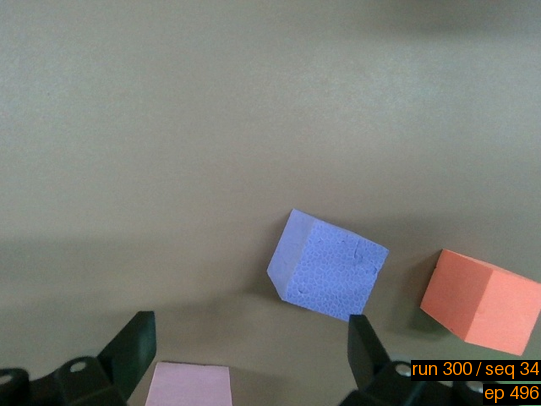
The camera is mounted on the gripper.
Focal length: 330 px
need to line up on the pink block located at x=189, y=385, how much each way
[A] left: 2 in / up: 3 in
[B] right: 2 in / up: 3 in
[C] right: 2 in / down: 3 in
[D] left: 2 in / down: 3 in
[D] left: 2 in / down: 3 in

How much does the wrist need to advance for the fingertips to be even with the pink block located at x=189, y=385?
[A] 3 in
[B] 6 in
[A] 3 in

